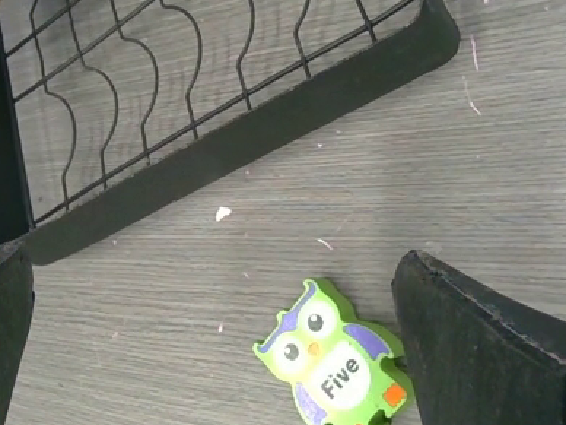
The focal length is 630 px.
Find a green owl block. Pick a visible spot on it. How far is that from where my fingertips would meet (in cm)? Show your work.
Where the fingertips would meet: pixel (211, 263), depth ≈ 14.9 cm
Green owl block: pixel (328, 352), depth ≈ 28.8 cm
Ahead = object depth - fingertip depth = 28.8 - 14.9 = 13.9 cm
Right of the fingertips ≈ 5.1 cm
Down from the fingertips ≈ 5.8 cm
Distance = √(ahead² + right² + down²) = √(13.9² + 5.1² + 5.8²) = 15.9 cm
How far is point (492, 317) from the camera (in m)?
0.098
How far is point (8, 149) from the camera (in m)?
0.418
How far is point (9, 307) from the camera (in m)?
0.133
